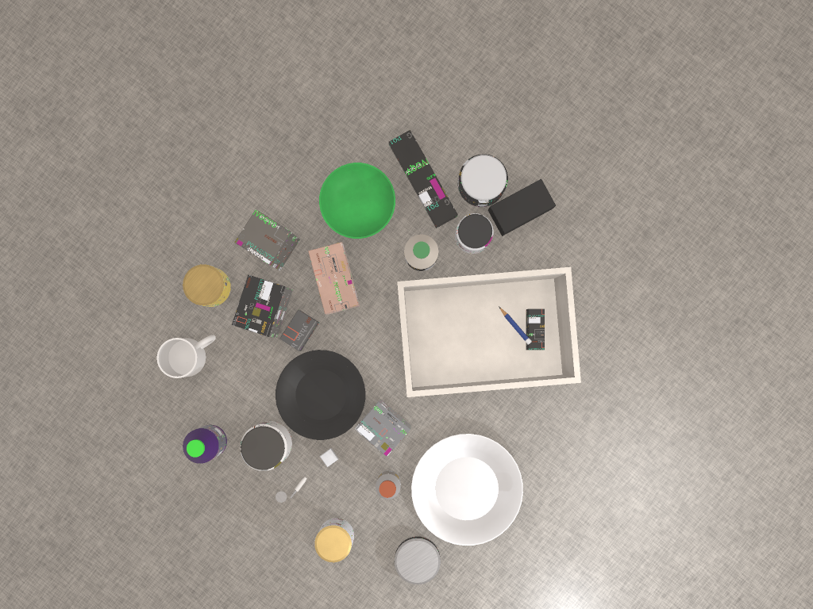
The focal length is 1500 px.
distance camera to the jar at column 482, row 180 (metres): 2.71
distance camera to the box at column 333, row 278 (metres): 2.74
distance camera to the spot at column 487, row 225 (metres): 2.68
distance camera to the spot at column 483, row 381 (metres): 2.77
